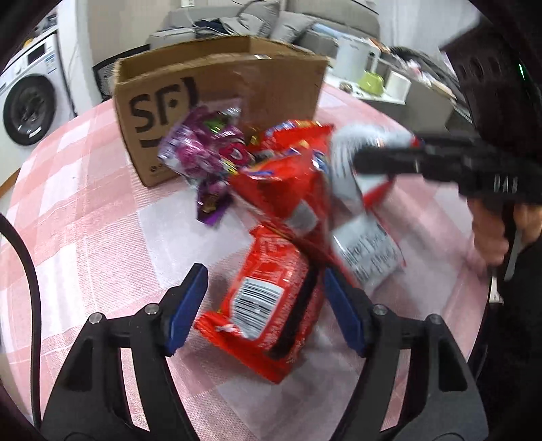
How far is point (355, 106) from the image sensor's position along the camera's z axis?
0.388 m

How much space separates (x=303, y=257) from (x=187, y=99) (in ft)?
0.509

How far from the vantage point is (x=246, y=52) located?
304mm

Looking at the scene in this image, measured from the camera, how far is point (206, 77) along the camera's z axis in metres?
0.142

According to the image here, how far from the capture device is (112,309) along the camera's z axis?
0.120m

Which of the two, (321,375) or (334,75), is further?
(334,75)

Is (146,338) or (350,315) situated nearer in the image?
(146,338)

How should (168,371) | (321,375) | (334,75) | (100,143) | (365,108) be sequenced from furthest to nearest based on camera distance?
(334,75)
(365,108)
(100,143)
(321,375)
(168,371)

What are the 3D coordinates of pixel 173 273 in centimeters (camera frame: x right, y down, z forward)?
(-7.2, 4.5, 14.6)

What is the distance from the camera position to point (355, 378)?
0.106 metres

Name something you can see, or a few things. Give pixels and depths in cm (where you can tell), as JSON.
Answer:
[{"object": "pink checked table", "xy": [85, 210]}, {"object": "open cardboard SF box", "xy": [220, 88], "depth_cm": 15.8}, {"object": "red pack", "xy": [268, 305], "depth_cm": 10.6}, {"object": "big red bag", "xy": [288, 180]}, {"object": "small purple pack", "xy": [212, 204], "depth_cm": 18.1}]

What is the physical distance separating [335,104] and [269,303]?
16.07 inches

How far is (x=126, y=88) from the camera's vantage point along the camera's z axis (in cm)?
10.8

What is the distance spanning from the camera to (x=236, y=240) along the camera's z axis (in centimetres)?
16.9

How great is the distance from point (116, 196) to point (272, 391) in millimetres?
235

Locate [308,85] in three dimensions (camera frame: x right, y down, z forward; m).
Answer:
(0.052, -0.159, 0.215)

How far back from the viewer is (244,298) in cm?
10.9

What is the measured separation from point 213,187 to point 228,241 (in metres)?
0.047
